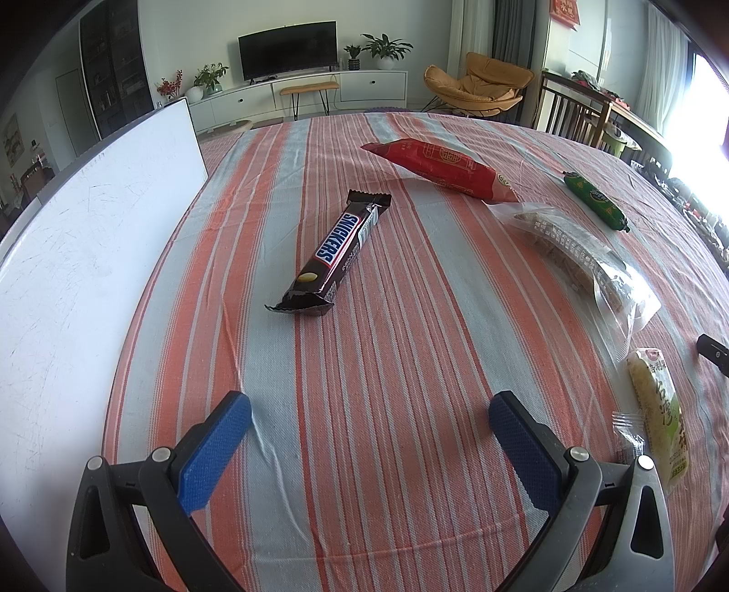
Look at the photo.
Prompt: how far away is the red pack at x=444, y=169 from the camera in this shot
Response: 17.9 centimetres

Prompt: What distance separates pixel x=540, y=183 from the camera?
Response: 22.4 centimetres

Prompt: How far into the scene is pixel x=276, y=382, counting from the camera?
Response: 11.0 centimetres

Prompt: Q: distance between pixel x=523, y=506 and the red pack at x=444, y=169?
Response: 20.6 centimetres

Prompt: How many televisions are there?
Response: Just one

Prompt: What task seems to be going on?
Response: The gripper seems to be about to pick up a packaged item from the table.

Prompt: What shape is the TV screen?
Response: A wide rectangle

